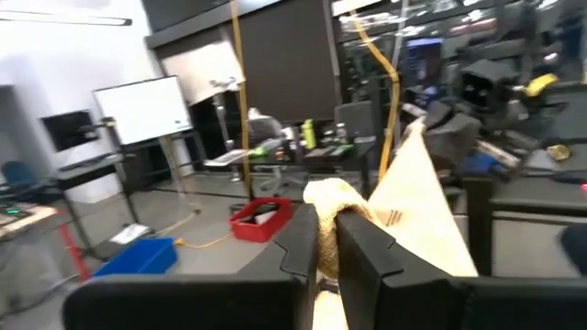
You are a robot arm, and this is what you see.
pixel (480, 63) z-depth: 37 cm
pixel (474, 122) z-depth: 36 cm
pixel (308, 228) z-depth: 8 cm
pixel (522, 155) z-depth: 34 cm
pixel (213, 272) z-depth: 263 cm
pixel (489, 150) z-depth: 36 cm
